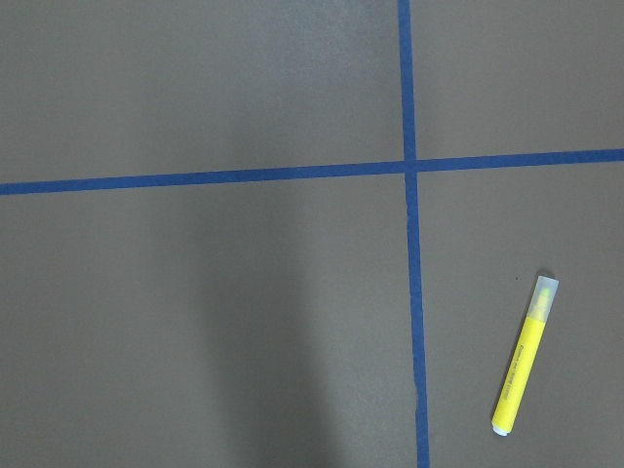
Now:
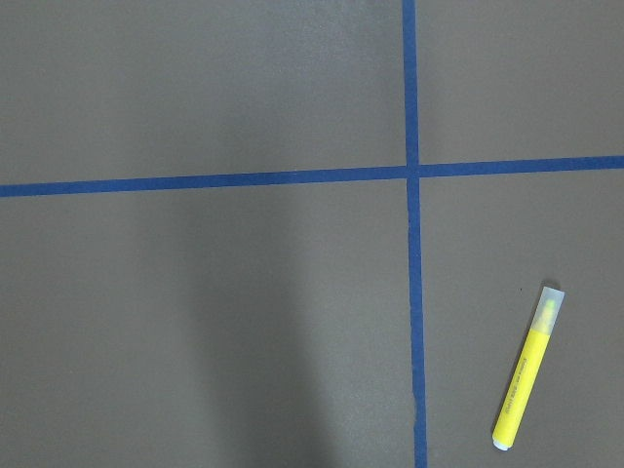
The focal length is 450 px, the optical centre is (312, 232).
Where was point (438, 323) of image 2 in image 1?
[437, 311]
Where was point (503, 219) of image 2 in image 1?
[498, 211]
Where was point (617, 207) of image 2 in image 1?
[608, 198]
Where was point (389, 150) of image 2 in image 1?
[388, 146]
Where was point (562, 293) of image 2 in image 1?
[556, 282]
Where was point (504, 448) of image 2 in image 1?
[503, 434]
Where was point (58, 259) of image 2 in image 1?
[72, 254]
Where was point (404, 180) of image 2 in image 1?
[402, 175]
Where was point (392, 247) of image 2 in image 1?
[392, 238]
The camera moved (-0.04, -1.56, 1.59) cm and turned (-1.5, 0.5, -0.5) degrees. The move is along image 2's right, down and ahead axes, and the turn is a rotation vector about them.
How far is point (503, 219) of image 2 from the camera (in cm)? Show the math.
Match in image 1: (498, 211)
Lens distortion: small
Without the rotation = (498, 211) rotated by (1.5, -0.5, 0.5) degrees = (494, 201)
Shift in y = 201 − 219 = -18 px
Pixels from centre = 201 − 232 = -31 px
Depth = (focal length × move down − pixels from centre × move ahead) ÷ shift = (450 × (-1.56) − (-31) × 1.59) ÷ (-18) = (-702 − (-49.29)) ÷ (-18) = -652.71 ÷ (-18) = 36.3 cm
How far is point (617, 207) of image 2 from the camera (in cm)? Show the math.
Match in image 1: (608, 198)
Lens distortion: small
Without the rotation = (608, 198) rotated by (1.5, -0.5, 0.5) degrees = (603, 189)
Shift in y = 189 − 207 = -18 px
Pixels from centre = 189 − 232 = -43 px
Depth = (focal length × move down − pixels from centre × move ahead) ÷ shift = (450 × (-1.56) − (-43) × 1.59) ÷ (-18) = (-702 − (-68.37)) ÷ (-18) = -633.63 ÷ (-18) = 35.2 cm
